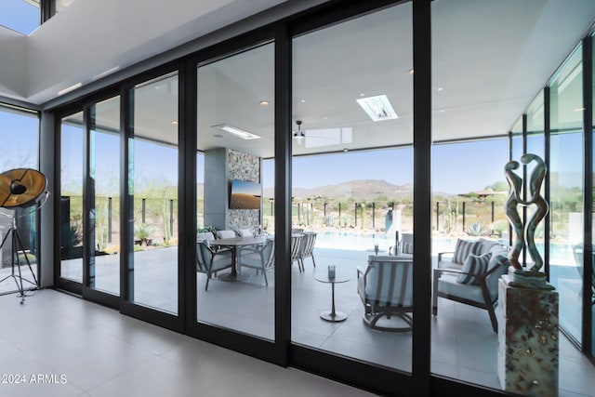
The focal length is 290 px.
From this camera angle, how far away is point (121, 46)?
10.4 feet

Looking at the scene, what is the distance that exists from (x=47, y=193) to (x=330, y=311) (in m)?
4.59

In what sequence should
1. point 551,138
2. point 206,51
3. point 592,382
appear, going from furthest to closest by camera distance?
point 206,51 > point 551,138 > point 592,382

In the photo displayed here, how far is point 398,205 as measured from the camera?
2359mm

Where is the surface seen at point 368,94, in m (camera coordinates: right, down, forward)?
(0.99, -1.45, 3.96)

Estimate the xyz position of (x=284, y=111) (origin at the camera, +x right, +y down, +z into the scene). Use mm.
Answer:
(-121, -787, 2570)

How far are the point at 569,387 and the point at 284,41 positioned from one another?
11.0 feet

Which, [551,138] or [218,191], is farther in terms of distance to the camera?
[218,191]

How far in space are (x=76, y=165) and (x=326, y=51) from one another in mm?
4350

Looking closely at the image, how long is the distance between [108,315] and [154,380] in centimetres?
184

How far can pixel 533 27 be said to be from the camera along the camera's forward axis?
2.47m

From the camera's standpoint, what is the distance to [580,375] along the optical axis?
78.0 inches

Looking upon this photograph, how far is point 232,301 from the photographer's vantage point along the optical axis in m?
3.13

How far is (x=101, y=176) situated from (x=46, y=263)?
7.13 ft

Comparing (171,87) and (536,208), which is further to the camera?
(171,87)

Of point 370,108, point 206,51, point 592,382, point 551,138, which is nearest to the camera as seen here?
point 592,382

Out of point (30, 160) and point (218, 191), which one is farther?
point (30, 160)

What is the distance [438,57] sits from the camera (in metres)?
2.25

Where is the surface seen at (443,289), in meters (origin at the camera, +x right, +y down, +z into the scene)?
(1.36, 0.85, 2.65)

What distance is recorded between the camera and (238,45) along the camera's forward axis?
111 inches

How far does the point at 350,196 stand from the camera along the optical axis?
278 centimetres

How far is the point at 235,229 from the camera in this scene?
342 cm

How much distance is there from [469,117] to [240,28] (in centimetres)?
223
